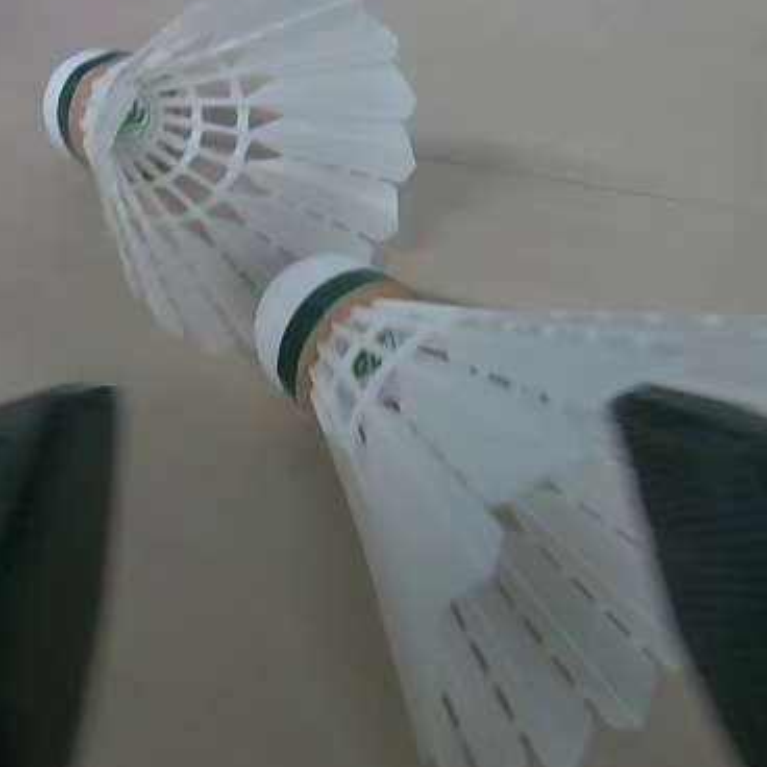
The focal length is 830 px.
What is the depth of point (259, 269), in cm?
15.7
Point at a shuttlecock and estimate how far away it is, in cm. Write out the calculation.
Position in the image: (244, 142)
Endpoints: (110, 228), (401, 74)
Size in pixels = sqrt((401 - 110)^2 + (228 - 74)^2) = 329 px
True size ≈ 6.3 cm
Depth = focal length * true size / size in pixels = 830 * 6.3 / 329 = 15.9 cm
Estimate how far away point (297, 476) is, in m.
0.129
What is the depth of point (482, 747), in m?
0.098
